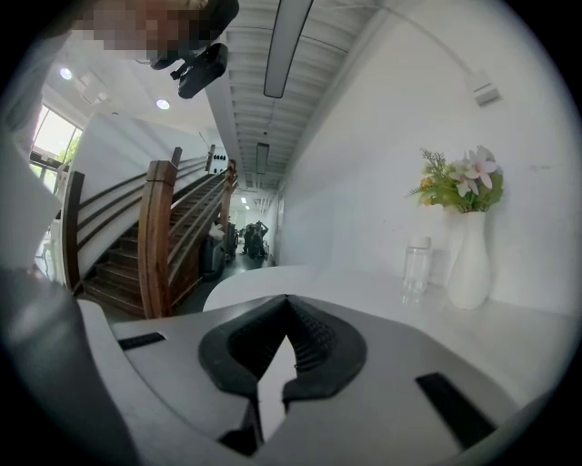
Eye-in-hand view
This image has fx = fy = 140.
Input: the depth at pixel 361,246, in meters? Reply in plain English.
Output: Estimated at 0.7 m.
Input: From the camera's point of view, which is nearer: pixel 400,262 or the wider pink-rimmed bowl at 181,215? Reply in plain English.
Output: I don't see a wider pink-rimmed bowl.
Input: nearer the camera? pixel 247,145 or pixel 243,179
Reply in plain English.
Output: Looks like pixel 247,145.
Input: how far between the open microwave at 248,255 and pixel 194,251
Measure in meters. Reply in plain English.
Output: I can't tell, because I don't see any open microwave.
